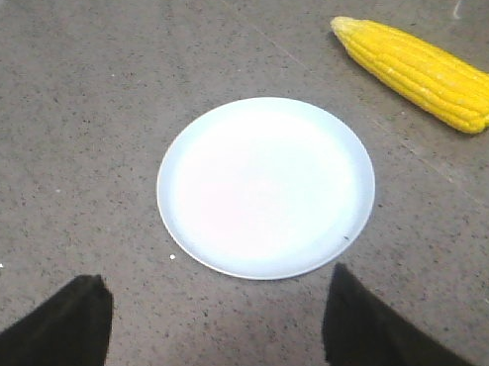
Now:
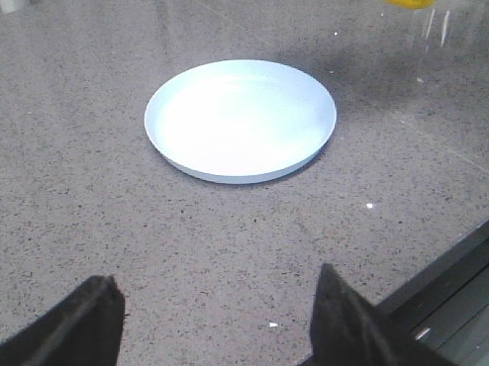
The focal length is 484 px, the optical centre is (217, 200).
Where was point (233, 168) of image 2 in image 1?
[258, 256]
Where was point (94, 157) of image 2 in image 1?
[105, 238]
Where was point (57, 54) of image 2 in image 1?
[50, 80]
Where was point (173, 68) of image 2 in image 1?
[183, 99]
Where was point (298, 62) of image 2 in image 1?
[326, 86]
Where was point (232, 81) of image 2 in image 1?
[251, 122]
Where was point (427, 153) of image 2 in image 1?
[478, 228]
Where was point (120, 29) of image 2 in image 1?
[117, 37]
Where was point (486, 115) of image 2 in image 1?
out of view
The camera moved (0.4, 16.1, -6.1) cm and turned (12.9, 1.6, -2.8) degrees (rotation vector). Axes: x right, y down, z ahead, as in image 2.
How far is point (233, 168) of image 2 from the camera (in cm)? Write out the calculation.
Match in image 1: (258, 256)
Lens distortion: small
Corrected for the turn = (258, 256) rotated by (-12.9, -1.6, 2.8) degrees = (241, 373)
Shift in y = 373 - 168 = 205 px
Pixels from centre = 373 - 200 = 173 px
Depth = (focal length * move down - pixels from centre * move ahead) / shift = (484 * 16.1 - 173 * (-6.1)) / 205 = (7792.4 - (-1055.3)) / 205 = 8847.7 / 205 = 43.2 cm
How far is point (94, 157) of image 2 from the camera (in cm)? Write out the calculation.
Match in image 1: (105, 238)
Lens distortion: small
Corrected for the turn = (105, 238) rotated by (-12.9, -1.6, 2.8) degrees = (81, 346)
Shift in y = 346 - 157 = 189 px
Pixels from centre = 346 - 200 = 146 px
Depth = (focal length * move down - pixels from centre * move ahead) / shift = (484 * 16.1 - 146 * (-6.1)) / 189 = (7792.4 - (-890.6)) / 189 = 8683 / 189 = 45.9 cm
